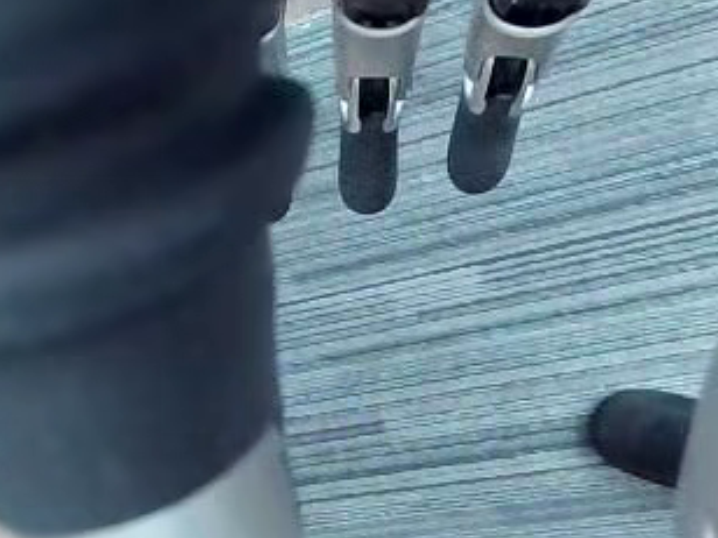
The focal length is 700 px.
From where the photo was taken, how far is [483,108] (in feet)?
0.57

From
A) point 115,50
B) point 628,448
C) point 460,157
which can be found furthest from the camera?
point 628,448

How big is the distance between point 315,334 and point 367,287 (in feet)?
0.20

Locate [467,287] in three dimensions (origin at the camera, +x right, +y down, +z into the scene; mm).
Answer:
(89, 17, 605)

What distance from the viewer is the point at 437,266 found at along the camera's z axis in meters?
0.61

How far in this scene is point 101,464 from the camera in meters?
0.06

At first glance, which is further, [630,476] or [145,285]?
[630,476]

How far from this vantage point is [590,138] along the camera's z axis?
0.60 m

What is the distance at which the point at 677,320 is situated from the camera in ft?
1.86

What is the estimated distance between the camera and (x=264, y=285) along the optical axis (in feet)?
0.23

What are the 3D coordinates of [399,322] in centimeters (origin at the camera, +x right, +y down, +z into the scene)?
(3.3, 4.7, 61.3)

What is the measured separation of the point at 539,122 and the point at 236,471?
23.02 inches

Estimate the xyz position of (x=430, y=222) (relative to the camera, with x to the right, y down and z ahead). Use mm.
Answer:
(59, -39, 622)

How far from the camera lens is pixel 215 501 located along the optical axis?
0.231 feet

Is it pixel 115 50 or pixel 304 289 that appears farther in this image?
pixel 304 289

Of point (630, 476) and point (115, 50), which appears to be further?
point (630, 476)

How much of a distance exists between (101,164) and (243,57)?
0.61 inches

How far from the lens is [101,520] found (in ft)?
0.22

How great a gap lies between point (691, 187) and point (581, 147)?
0.09 meters

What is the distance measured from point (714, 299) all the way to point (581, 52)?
0.22 meters

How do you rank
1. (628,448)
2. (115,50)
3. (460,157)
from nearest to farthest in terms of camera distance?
(115,50) → (460,157) → (628,448)

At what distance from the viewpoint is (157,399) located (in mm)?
62
